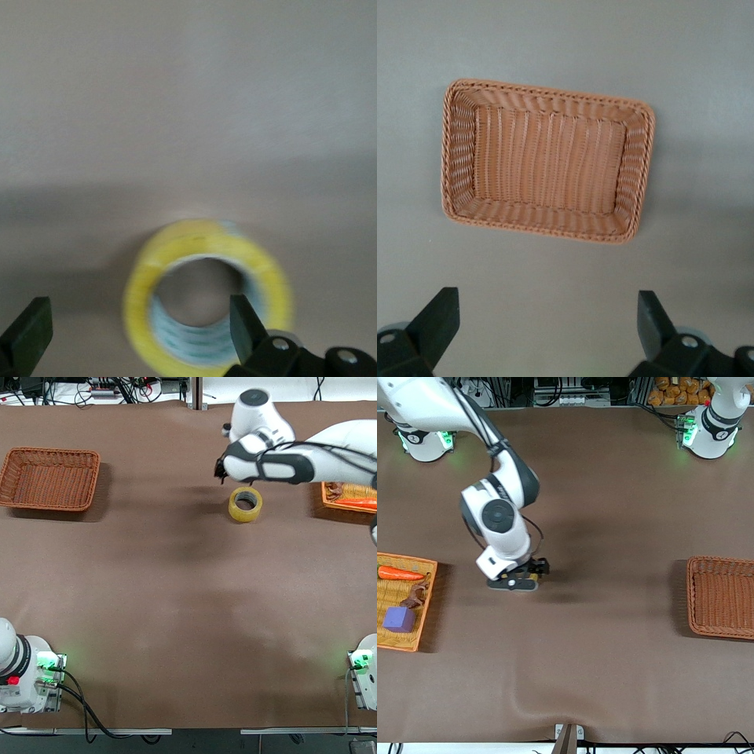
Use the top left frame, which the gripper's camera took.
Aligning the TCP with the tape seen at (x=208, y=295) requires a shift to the right.
